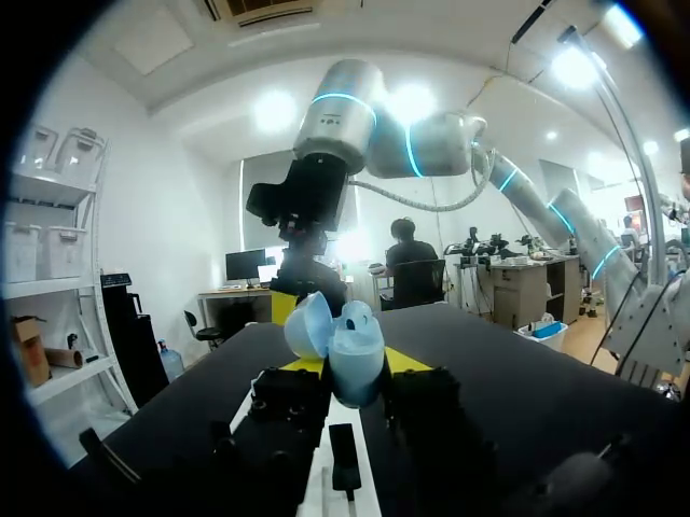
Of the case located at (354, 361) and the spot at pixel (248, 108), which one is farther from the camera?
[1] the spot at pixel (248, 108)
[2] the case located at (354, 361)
1
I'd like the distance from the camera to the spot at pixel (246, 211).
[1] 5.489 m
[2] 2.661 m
2
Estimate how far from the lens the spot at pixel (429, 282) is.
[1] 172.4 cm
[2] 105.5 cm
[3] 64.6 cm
1
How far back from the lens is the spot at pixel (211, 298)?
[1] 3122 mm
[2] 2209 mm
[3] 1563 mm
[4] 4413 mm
2
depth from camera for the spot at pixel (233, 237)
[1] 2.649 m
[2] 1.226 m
1
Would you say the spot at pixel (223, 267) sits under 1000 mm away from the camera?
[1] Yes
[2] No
2
